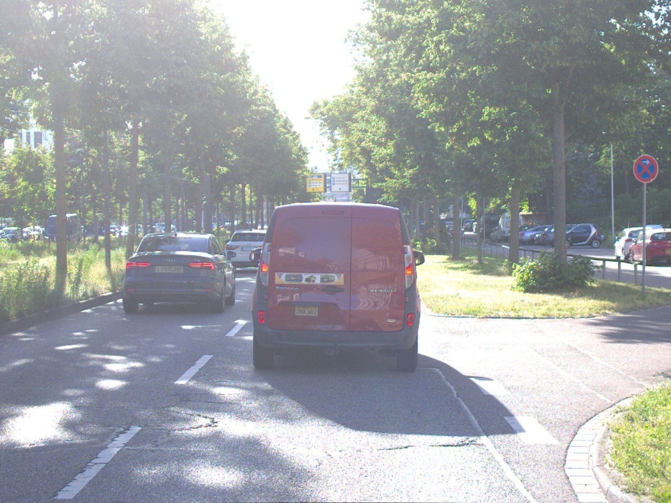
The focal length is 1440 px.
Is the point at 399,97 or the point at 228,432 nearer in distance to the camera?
the point at 228,432

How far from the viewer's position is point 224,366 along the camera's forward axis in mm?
15345

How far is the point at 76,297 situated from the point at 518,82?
1263 centimetres

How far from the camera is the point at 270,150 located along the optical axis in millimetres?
78940

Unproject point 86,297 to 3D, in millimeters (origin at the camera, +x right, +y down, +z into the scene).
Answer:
(-4440, 814, 25596)

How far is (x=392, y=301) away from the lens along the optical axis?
14.2m

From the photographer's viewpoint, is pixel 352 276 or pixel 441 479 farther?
pixel 352 276

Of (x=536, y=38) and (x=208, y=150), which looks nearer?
(x=536, y=38)

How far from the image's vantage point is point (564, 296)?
28.3 metres

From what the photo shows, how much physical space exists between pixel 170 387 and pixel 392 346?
224 cm

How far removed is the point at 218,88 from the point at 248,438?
3108cm

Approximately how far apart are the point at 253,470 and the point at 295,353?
5.72 meters

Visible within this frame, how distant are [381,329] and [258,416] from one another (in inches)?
115

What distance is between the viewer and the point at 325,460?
30.8 ft

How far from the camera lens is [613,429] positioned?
1102cm

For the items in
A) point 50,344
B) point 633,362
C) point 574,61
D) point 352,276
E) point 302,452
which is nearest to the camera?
point 302,452

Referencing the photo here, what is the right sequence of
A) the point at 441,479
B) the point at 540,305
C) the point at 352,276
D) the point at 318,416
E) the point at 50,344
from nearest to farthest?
1. the point at 441,479
2. the point at 318,416
3. the point at 352,276
4. the point at 50,344
5. the point at 540,305

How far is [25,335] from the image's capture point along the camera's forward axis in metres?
19.2

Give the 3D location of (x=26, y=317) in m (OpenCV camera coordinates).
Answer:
(-4.46, 0.94, 20.72)

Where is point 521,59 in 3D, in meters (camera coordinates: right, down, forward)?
(4.29, -4.40, 33.16)

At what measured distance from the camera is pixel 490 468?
932 centimetres

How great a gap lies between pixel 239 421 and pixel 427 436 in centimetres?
153

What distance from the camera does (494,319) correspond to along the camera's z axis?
23.1 m
